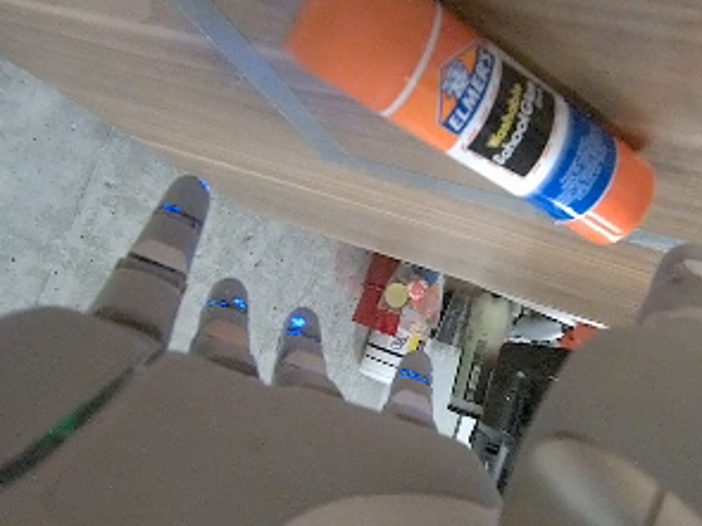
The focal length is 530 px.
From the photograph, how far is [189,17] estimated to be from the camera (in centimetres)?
19.9

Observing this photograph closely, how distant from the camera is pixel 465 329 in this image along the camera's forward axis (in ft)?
3.420

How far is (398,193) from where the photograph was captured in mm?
306

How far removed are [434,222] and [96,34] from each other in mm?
200

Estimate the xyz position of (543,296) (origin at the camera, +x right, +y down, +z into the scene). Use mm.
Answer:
(168, 27, 434)

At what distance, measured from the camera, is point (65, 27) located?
0.270m

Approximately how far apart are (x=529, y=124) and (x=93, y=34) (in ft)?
0.719

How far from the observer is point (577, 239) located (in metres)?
0.254

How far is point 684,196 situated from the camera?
0.164 m

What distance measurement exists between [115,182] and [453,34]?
1.337ft

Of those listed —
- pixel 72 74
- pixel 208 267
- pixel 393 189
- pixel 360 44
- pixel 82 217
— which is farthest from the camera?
pixel 208 267

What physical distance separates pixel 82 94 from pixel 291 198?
0.158 m

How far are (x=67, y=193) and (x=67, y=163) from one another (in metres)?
0.022

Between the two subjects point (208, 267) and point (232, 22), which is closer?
point (232, 22)

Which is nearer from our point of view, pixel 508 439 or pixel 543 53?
pixel 543 53

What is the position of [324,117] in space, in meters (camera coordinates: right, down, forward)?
(-0.010, -0.059, 0.237)

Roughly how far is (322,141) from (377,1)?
158mm

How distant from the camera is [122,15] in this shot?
22.4cm

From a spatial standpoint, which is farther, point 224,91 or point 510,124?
point 224,91

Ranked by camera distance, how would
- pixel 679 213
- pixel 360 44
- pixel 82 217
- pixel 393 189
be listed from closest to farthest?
pixel 360 44 < pixel 679 213 < pixel 393 189 < pixel 82 217

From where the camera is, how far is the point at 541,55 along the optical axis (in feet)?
0.417

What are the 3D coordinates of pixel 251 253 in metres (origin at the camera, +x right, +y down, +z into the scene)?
(-0.111, -0.010, 0.636)

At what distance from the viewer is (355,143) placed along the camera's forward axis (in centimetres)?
25.5
